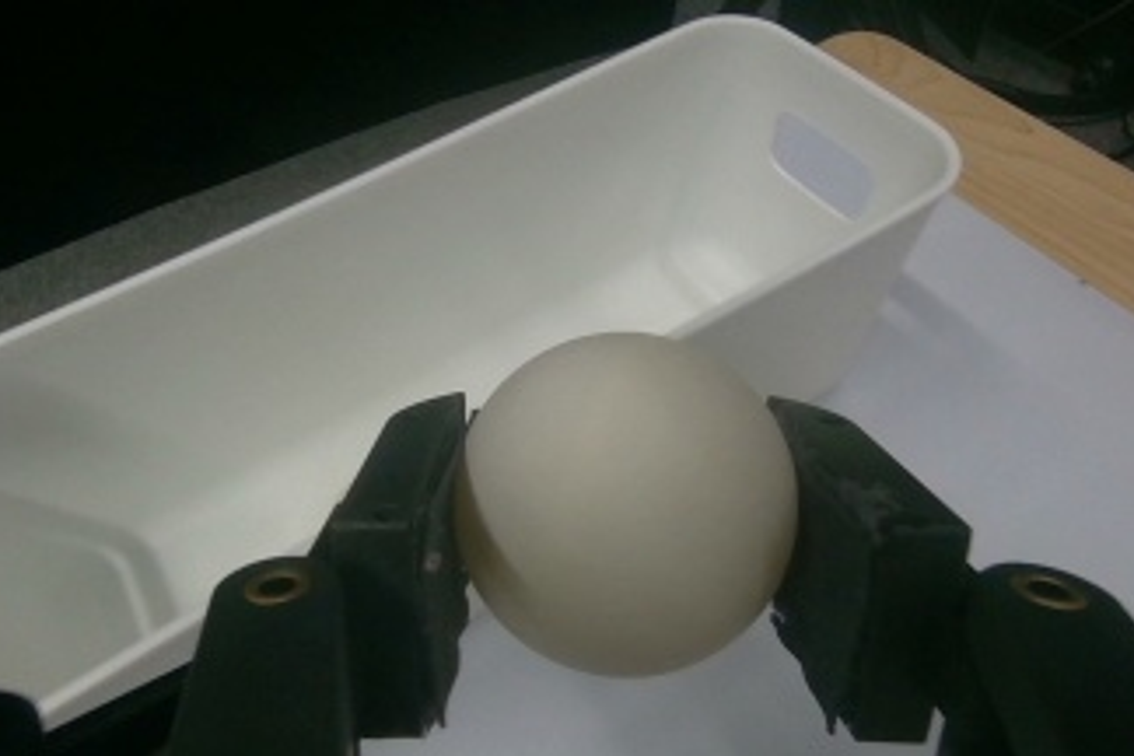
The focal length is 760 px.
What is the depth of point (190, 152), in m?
1.096
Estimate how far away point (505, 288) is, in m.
0.270
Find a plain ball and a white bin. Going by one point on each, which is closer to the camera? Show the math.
Plain ball: pixel (624, 516), depth ≈ 7.9 cm
White bin: pixel (691, 201), depth ≈ 28.8 cm
Compare the depths: 7.9 < 28.8
Answer: plain ball
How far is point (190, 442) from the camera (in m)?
0.237
